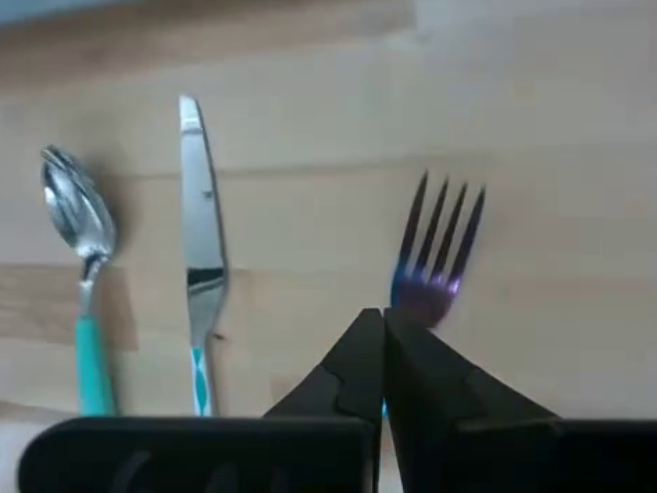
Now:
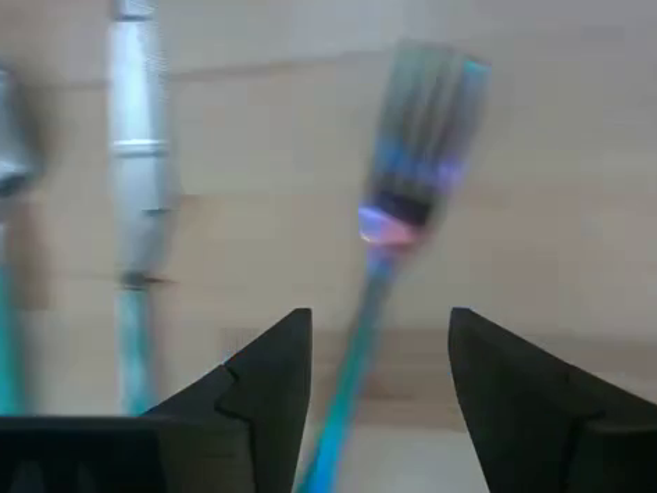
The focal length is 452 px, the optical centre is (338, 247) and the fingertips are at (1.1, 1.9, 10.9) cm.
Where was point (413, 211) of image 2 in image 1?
[433, 297]
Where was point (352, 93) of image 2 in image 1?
[381, 195]
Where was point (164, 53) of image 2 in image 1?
[218, 159]
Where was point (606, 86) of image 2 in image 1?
[607, 199]
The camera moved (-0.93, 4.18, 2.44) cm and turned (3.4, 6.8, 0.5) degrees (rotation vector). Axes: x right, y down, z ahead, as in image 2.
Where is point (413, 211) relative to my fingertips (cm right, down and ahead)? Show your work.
Same point in image 1: (433, 297)
Lens distortion: small
Corrected for the turn = (433, 297) rotated by (-3.4, -6.8, -0.5) degrees = (379, 323)
Disparity in y = 323 - 211 = 112 px
Pixels from centre = 323 - 247 = 76 px
Depth = (focal length * move down - pixels from centre * move ahead) / disparity = (452 * 4.18 - 76 * 2.44) / 112 = (1889.36 - 185.44) / 112 = 1703.92 / 112 = 15.2 cm
Right of the camera = (x - centre x) * depth / focal length = (413 - 338) * 15.2 / 452 = 2.5 cm
Down from the camera = (y - centre y) * depth / focal length = (211 - 247) * 15.2 / 452 = -1.2 cm
Offset = (right, down, depth) - fingertips = (2.5, -1.2, 15.2) - (1.1, 1.9, 10.9) = (1.4, -3.1, 4.3) cm
Between the fingers? no
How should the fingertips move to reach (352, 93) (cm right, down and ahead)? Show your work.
Same point in image 1: (381, 195)
Lens distortion: small
Corrected for the turn = (381, 195) rotated by (-3.4, -6.8, -0.5) degrees = (327, 222)
Disparity in y = 222 - 93 = 129 px
Pixels from centre = 222 - 247 = -25 px
Depth = (focal length * move down - pixels from centre * move ahead) / disparity = (452 * 4.18 - (-25) * 2.44) / 129 = (1889.36 - (-61)) / 129 = 1950.36 / 129 = 15.1 cm
Right of the camera = (x - centre x) * depth / focal length = (352 - 338) * 15.1 / 452 = 0.5 cm
Down from the camera = (y - centre y) * depth / focal length = (93 - 247) * 15.1 / 452 = -5.1 cm
Offset = (right, down, depth) - fingertips = (0.5, -5.1, 15.1) - (1.1, 1.9, 10.9) = (-0.6, -7.0, 4.2) cm
Between the fingers? no
